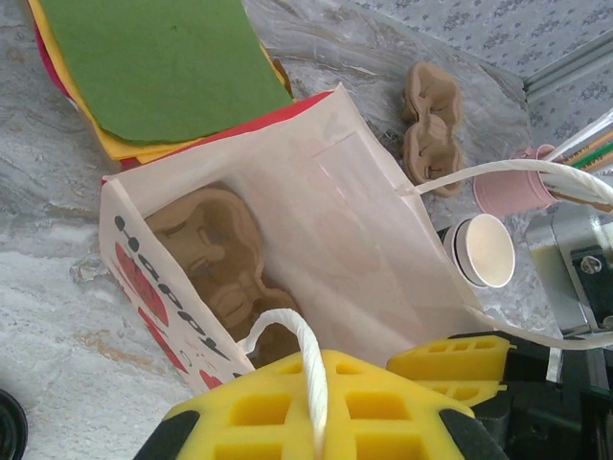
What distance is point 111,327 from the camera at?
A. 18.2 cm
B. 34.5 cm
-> B
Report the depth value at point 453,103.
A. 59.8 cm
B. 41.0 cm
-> A
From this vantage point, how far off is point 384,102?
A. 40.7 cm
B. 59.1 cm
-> B
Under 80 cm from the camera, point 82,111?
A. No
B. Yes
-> B
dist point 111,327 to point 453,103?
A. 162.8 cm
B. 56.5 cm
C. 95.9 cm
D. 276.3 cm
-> B
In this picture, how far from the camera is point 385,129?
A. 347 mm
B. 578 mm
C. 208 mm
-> B
